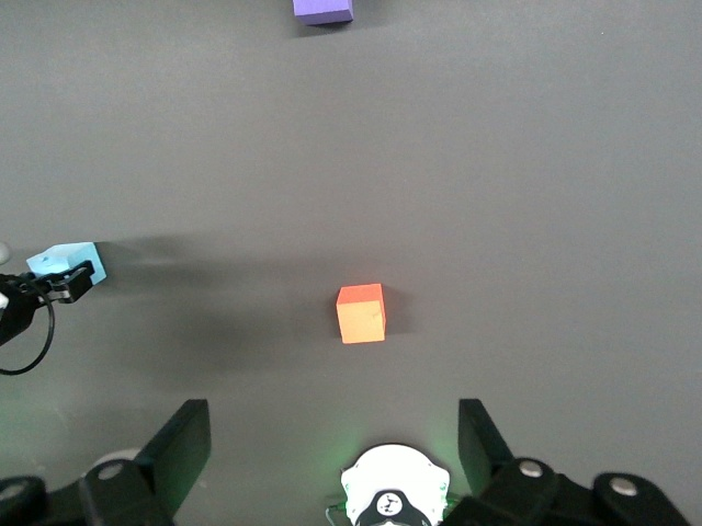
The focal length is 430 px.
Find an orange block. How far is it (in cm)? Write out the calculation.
Location: (359, 301)
Edges: (358, 285), (363, 342)
Span in pixels = sqrt((363 - 358)**2 + (342 - 285)**2) = 57 px
Physical span ~ 8.4 cm
Depth = focal length * physical span / span in pixels = 430 * 8.4 / 57 = 63.4 cm
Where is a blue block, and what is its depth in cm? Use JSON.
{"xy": [59, 258], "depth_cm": 58.0}
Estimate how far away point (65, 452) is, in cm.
80.3
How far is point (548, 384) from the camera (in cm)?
66.7
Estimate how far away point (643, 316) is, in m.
0.614
